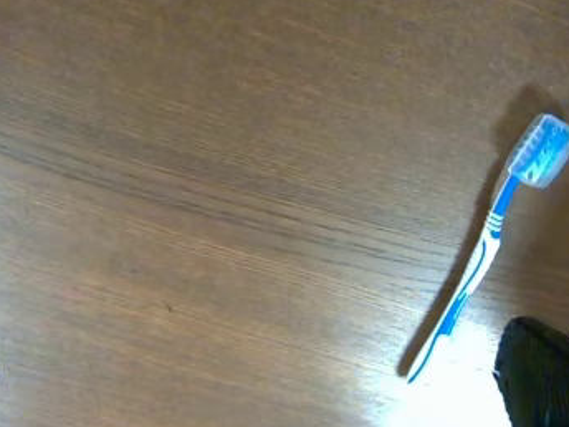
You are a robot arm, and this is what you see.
The gripper tips — how far from the blue toothbrush seen at [543, 148]?
[A] 241 mm
[B] 2194 mm
[C] 1051 mm
[D] 503 mm
Answer:
A
